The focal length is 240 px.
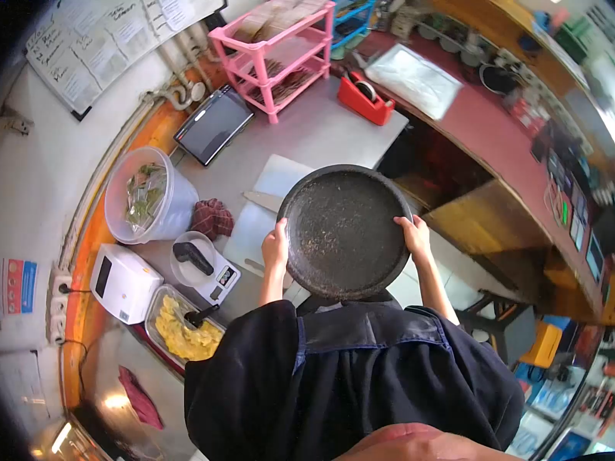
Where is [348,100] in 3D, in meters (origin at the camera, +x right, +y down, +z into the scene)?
(0.128, -0.438, 0.703)

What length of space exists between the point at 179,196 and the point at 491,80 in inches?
51.11

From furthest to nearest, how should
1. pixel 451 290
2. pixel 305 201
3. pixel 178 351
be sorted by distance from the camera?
pixel 451 290 > pixel 178 351 > pixel 305 201

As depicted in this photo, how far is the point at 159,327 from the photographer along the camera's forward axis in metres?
0.616

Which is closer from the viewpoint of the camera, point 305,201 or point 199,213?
point 305,201

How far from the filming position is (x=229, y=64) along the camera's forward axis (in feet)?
1.829

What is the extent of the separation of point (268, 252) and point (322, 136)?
1.438ft

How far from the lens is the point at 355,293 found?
47.3cm

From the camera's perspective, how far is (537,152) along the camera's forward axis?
649 millimetres

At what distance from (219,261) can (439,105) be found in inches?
34.57

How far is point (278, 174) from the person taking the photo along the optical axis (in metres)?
0.699

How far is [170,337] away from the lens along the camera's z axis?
0.609 metres

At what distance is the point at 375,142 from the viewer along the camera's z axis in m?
0.710

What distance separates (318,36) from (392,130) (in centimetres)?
40.9

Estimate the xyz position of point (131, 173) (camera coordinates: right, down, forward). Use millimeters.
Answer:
(-524, -169, 540)

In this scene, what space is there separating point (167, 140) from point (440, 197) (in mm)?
1424

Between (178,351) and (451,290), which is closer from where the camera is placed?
(178,351)

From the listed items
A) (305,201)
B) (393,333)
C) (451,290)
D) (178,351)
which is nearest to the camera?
(393,333)

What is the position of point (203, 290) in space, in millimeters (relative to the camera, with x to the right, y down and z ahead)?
(-316, 174, 645)

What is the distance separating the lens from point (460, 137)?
673 mm

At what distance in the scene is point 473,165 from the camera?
1038mm

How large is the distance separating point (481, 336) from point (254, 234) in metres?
1.308

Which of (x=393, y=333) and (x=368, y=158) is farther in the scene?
(x=368, y=158)
